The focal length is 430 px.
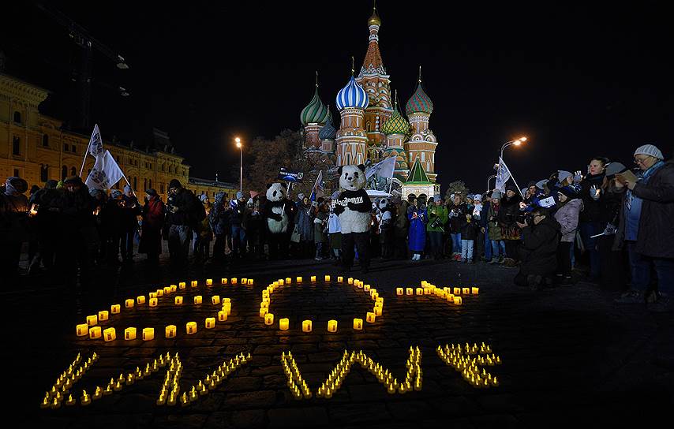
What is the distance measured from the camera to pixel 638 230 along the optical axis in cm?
572

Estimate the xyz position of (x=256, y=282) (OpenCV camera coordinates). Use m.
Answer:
(-1.56, 1.31, 8.35)

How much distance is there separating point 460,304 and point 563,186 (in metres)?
4.11

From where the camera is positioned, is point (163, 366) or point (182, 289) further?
point (182, 289)

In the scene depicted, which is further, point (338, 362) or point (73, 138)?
point (73, 138)

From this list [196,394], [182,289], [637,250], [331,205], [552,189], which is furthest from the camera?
[331,205]

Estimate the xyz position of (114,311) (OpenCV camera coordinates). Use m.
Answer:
(-2.87, 1.25, 5.58)

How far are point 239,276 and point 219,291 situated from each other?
188cm

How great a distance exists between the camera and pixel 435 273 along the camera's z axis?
10.0 m

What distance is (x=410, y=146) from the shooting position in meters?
69.9

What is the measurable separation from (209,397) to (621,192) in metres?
6.77

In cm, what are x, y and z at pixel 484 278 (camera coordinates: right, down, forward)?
(307, 134, 906)

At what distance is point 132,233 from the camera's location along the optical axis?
452 inches

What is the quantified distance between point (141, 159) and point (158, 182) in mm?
5172

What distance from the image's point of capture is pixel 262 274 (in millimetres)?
9609

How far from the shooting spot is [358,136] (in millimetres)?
62344

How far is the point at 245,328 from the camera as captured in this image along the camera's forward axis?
4832mm

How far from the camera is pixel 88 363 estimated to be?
3619mm

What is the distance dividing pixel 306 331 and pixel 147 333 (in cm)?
160

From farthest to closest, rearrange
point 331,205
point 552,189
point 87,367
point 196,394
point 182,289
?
1. point 331,205
2. point 552,189
3. point 182,289
4. point 87,367
5. point 196,394

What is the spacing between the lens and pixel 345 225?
998 centimetres

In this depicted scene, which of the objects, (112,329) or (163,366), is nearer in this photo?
(163,366)

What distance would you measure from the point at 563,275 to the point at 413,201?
241 inches
